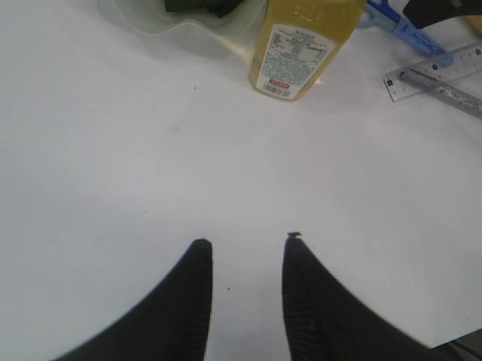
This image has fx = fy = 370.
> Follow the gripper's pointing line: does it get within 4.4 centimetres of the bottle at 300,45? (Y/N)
N
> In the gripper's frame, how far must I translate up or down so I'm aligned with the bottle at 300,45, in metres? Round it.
up 0.06 metres
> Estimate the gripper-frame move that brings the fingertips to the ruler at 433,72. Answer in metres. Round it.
right 0.19 metres; up 0.03 metres; forward 0.28 metres
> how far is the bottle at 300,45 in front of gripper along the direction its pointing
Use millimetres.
160 millimetres
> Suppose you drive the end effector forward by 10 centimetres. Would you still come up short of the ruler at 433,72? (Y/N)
Y
